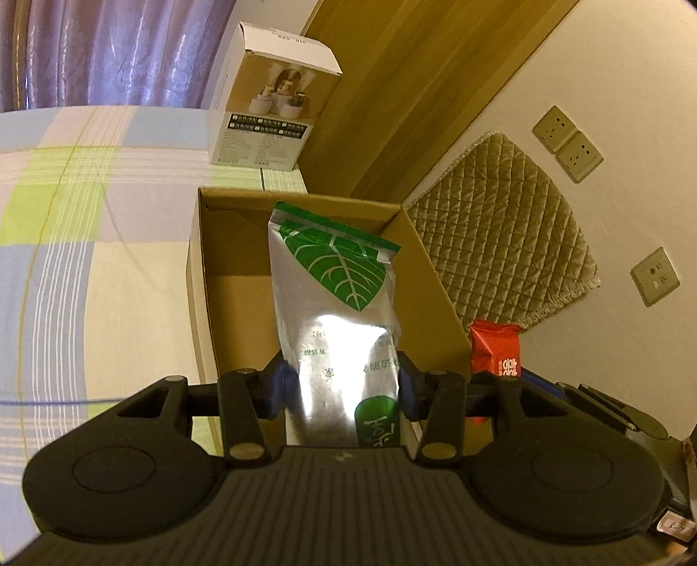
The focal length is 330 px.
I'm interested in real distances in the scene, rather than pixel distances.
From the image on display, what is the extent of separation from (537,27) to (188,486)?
88.4 cm

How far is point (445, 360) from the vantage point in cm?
30.3

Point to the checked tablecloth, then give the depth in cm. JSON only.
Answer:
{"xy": [64, 244], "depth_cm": 25.9}

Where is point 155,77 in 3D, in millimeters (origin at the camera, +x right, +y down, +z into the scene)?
(-798, -853, 993)

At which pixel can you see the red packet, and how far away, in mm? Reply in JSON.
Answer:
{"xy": [497, 350], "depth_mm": 194}

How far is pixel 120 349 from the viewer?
25.2 cm

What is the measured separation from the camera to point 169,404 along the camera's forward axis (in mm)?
75

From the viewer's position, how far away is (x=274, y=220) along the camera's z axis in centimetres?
16.8

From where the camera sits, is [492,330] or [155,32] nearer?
[492,330]

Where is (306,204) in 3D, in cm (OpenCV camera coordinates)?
(-3.8, -7.0, 28.6)

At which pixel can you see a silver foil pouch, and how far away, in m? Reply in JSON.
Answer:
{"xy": [336, 315], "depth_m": 0.139}

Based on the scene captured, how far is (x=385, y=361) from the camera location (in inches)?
5.22

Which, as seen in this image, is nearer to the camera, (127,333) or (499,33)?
(127,333)

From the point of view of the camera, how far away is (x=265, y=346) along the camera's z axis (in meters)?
0.329

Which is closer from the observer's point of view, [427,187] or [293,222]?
[293,222]

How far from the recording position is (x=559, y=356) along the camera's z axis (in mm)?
610

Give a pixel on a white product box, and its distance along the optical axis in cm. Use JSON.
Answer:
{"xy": [270, 99], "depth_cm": 36.1}

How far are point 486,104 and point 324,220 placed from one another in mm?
754

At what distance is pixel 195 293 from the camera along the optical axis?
23.8 centimetres

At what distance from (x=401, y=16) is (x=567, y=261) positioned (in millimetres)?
545

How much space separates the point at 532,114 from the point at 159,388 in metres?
0.826

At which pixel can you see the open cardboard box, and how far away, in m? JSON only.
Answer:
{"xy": [200, 279], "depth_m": 0.202}
